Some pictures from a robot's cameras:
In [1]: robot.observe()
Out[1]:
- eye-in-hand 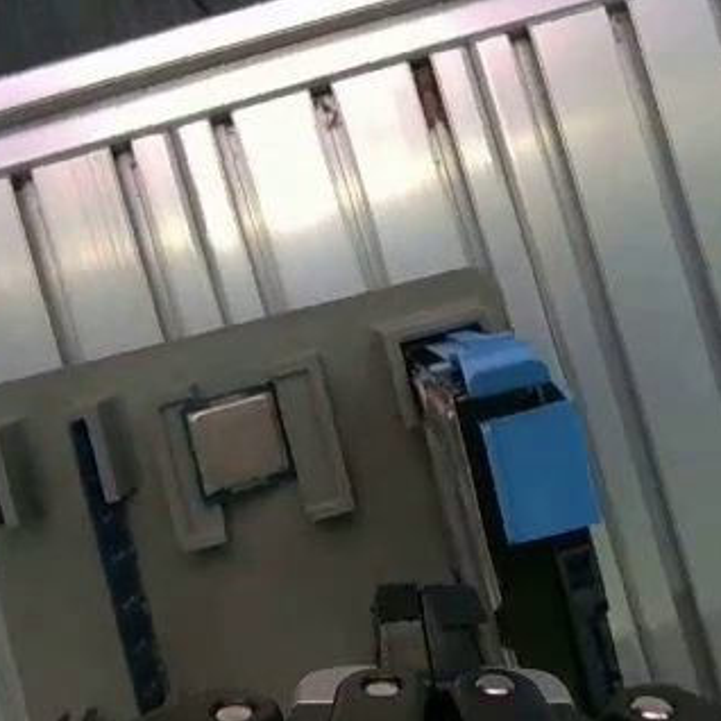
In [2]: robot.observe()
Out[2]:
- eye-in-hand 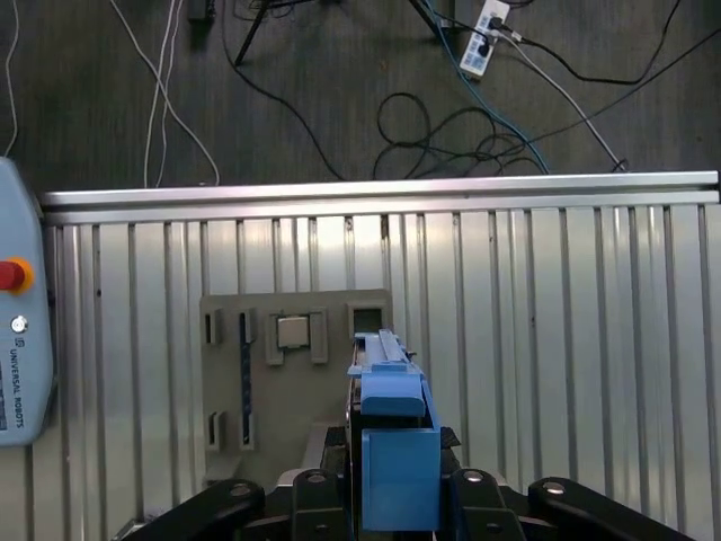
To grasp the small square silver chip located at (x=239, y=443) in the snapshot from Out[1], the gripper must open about 0.032 m.
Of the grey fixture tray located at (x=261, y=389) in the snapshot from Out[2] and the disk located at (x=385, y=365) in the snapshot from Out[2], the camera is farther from the grey fixture tray.
